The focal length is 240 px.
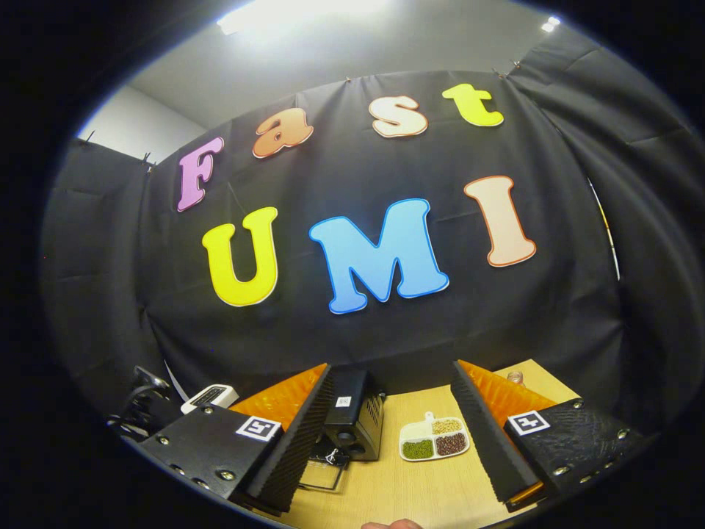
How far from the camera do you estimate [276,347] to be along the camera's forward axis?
0.68m

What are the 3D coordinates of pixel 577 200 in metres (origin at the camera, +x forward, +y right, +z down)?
(0.476, 0.728, -0.254)

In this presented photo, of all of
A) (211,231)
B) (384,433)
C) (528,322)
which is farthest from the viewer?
(211,231)

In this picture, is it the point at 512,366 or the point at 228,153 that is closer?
the point at 512,366

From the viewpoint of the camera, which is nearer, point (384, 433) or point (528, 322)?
point (384, 433)

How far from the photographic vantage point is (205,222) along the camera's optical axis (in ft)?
2.33

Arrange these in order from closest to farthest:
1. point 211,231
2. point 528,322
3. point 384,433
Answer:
point 384,433 → point 528,322 → point 211,231

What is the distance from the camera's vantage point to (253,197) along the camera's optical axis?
68.5cm

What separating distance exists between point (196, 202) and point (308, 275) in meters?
0.56

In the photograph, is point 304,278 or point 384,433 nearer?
point 384,433

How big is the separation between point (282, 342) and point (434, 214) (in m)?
0.63

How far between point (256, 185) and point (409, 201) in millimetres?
488

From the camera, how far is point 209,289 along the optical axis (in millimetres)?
694

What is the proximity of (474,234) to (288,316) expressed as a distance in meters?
0.61

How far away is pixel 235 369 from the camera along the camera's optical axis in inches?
26.77

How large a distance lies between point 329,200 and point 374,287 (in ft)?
1.01

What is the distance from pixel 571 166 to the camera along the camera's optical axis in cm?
46.5

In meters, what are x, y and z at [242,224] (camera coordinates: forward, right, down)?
(0.689, -0.357, -0.145)

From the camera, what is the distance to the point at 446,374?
2.000 ft

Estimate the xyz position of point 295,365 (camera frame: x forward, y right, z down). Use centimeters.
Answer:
(67.2, -19.2, 36.0)

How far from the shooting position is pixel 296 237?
0.67 metres

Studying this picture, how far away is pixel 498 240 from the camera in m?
0.58

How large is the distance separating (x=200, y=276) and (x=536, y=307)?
1114mm
